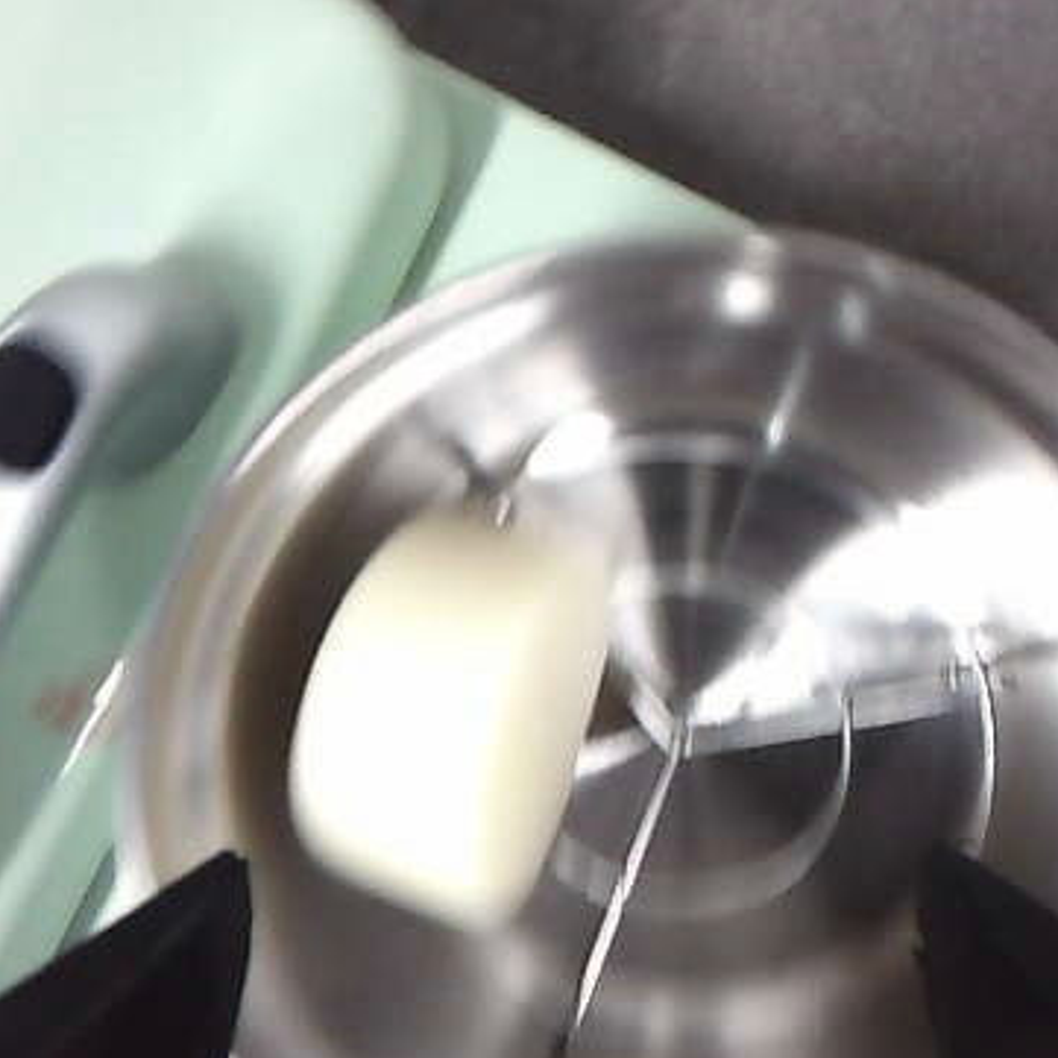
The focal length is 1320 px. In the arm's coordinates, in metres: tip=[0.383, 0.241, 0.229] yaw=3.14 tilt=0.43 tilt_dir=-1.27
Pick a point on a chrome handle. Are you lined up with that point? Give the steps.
Chrome handle: at (109, 361)
Spot straight below the gripper: (670, 760)
Gap right in the image ≈ -0.075 m
Gap up in the image ≈ 0.062 m
Image right, in the arm's axes = (cos(yaw), sin(yaw)) = (cos(3.14), sin(3.14)) = (-1.000, 0.002)
Image up, in the arm's axes = (-sin(yaw), cos(yaw)) = (-0.002, -1.000)
Move = gap right × image right + gap up × image up = -0.075 × (-1.000, 0.002) + 0.062 × (-0.002, -1.000) = (0.075, -0.062) m
Target = tip + move = (0.383, 0.241) + (0.075, -0.062) = (0.458, 0.179) m
Length of the move = √(0.075² + (-0.062)²) = 0.097 m
Lined up (within 0.02 m)? 0.097 ≥ 0.02, so no
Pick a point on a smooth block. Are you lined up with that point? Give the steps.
Smooth block: at (455, 675)
Spot straight below the gripper: (670, 760)
Gap right in the image ≈ -0.026 m
Gap up in the image ≈ 0.018 m
Image right, in the arm's axes = (cos(yaw), sin(yaw)) = (cos(3.14), sin(3.14)) = (-1.000, 0.002)
Image up, in the arm's axes = (-sin(yaw), cos(yaw)) = (-0.002, -1.000)
Move = gap right × image right + gap up × image up = -0.026 × (-1.000, 0.002) + 0.018 × (-0.002, -1.000) = (0.026, -0.018) m
Target = tip + move = (0.383, 0.241) + (0.026, -0.018) = (0.409, 0.223) m
Length of the move = √(0.026² + (-0.018)²) = 0.032 m
Lined up (within 0.02 m)? 0.032 ≥ 0.02, so no
